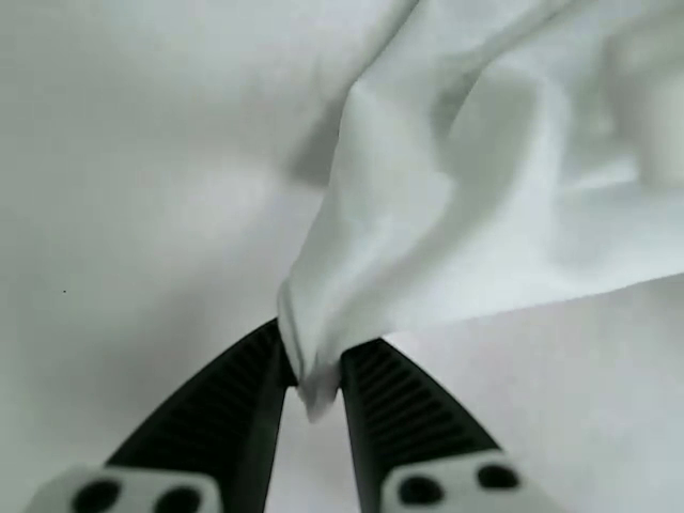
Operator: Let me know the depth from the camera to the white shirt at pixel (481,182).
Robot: Depth: 17.6 centimetres.
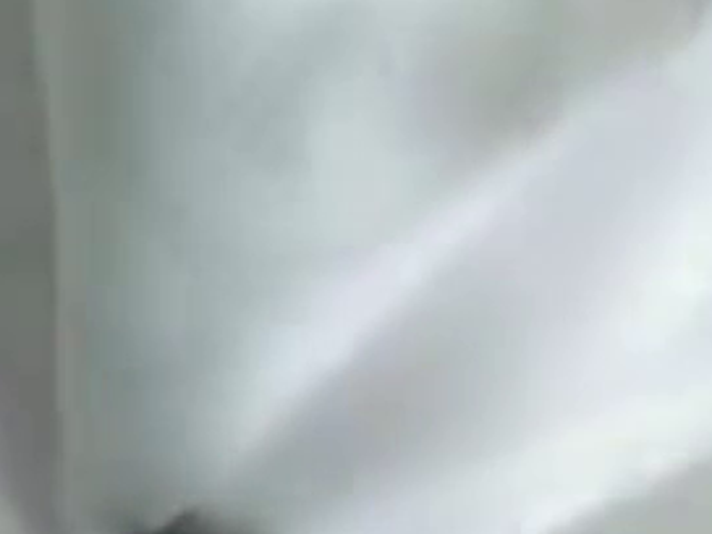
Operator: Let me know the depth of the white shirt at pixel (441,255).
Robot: Depth: 11.6 centimetres.
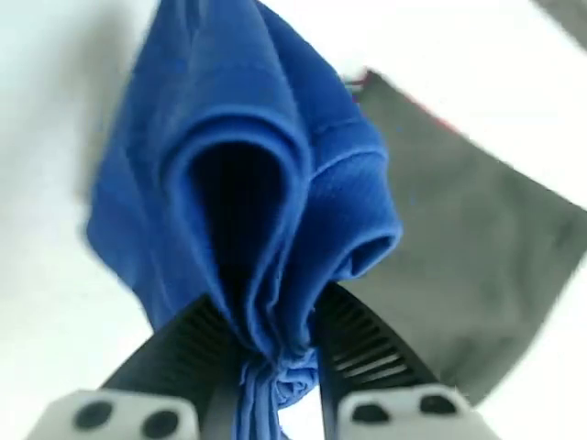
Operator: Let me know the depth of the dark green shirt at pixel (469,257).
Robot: Depth: 29.6 centimetres.
